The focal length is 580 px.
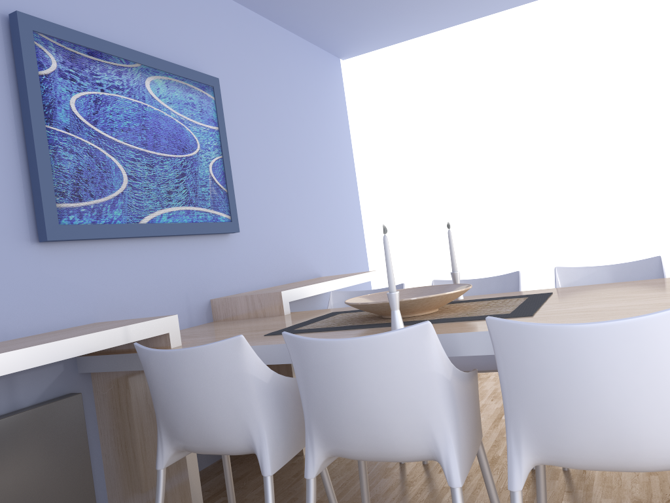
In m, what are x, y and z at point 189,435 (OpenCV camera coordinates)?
(-0.46, 0.57, 1.81)

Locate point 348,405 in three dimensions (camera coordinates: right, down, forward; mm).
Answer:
(35, 403, 1523)

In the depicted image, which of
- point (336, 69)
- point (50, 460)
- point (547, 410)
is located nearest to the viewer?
point (547, 410)

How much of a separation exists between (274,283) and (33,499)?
1.94 metres

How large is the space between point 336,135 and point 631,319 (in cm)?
388

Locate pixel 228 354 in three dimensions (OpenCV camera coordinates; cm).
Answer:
(-31, 30, 171)

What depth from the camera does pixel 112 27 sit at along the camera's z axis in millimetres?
2781

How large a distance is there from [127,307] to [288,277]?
141cm

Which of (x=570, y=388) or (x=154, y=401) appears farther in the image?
(x=154, y=401)

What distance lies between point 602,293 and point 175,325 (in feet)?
5.25

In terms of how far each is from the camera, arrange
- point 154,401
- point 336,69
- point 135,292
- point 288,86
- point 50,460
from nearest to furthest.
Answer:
point 154,401, point 50,460, point 135,292, point 288,86, point 336,69

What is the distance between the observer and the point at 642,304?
1700 millimetres

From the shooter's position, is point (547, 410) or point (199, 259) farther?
point (199, 259)

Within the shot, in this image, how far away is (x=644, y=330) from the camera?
1.19 m

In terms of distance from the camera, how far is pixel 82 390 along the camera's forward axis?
7.81 ft

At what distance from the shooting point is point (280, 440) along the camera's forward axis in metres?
1.79

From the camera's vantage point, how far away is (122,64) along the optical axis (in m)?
2.71

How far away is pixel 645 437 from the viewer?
4.07 ft

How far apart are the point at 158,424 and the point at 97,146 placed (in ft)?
4.18

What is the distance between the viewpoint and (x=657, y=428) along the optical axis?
1.23 meters

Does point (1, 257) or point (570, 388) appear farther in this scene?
point (1, 257)

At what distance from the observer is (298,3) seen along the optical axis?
3.91 m

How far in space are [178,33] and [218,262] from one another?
1290 millimetres
